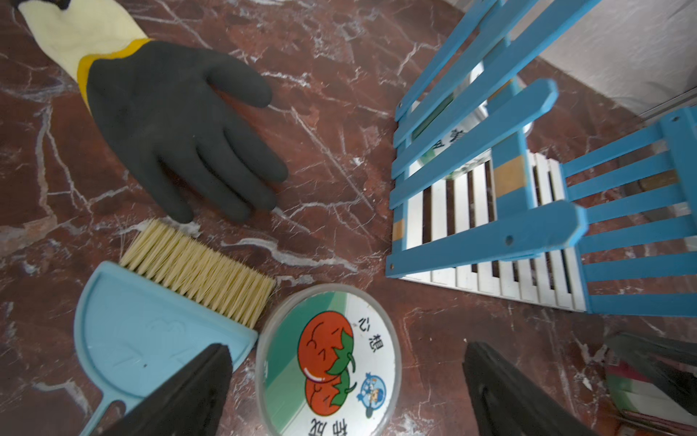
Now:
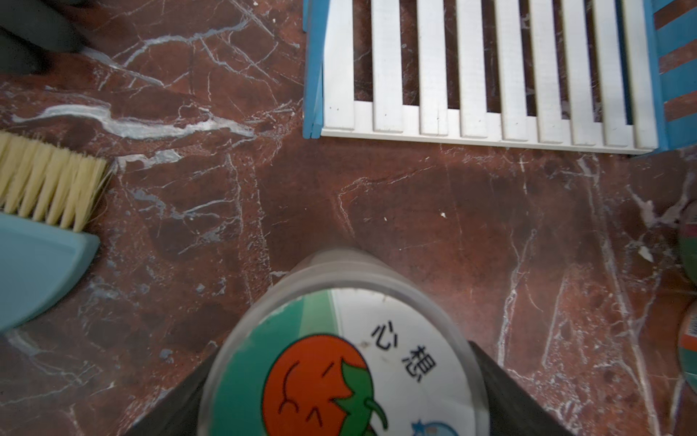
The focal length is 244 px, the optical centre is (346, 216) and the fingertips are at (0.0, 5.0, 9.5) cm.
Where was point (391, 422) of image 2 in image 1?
out of view
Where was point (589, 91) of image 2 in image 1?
[546, 270]
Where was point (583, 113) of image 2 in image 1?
[544, 283]
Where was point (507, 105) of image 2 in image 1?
[503, 273]
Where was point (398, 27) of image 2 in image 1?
[445, 216]
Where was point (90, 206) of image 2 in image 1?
[260, 311]
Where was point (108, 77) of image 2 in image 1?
[279, 223]
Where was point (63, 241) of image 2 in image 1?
[242, 335]
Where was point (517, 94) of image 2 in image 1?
[508, 268]
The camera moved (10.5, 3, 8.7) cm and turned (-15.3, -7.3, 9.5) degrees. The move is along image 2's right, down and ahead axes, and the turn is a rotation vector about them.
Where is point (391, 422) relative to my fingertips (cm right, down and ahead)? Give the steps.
Match in image 1: out of view, so can't triangulate
Depth by eye ~ 6.9 cm
Right of the camera ~ 1.3 cm
Down from the camera ~ 5.4 cm
From the fingertips = (right, down, depth) - fingertips = (1.3, 5.4, 6.9) - (0.0, 5.0, 9.5) = (1.3, 0.4, -2.6) cm
Between the fingers? maybe
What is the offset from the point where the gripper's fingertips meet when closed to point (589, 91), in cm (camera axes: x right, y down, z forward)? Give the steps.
Match in image 1: (546, 270)
Lens distortion: small, but non-square pixels can throw off triangulation
Depth by eye ~ 18.9 cm
Right of the camera ~ 18.8 cm
Down from the camera ~ -9.1 cm
From the fingertips = (right, down, depth) - fingertips = (18.8, -9.1, 18.9) - (0.0, 5.0, 9.5) = (18.8, -14.1, 9.4) cm
Between the fingers? no
